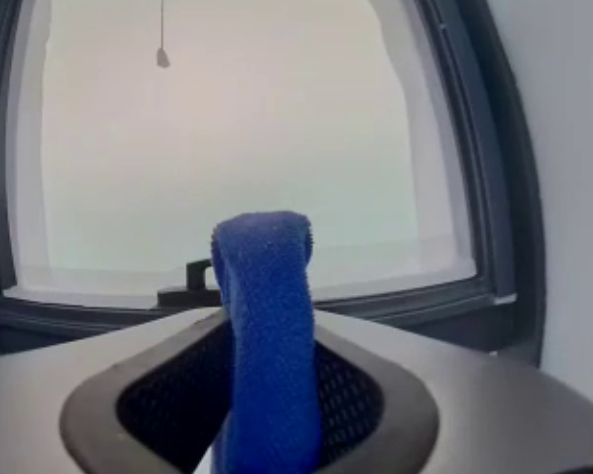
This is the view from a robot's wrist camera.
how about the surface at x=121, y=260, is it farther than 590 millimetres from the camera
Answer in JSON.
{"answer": false}
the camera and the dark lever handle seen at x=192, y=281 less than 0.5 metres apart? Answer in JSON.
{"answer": true}
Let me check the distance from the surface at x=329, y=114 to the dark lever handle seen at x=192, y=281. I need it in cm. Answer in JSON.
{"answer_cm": 30.5}
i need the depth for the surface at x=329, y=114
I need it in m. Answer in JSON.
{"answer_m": 0.388}
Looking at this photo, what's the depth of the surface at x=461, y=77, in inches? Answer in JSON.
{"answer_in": 12.5}
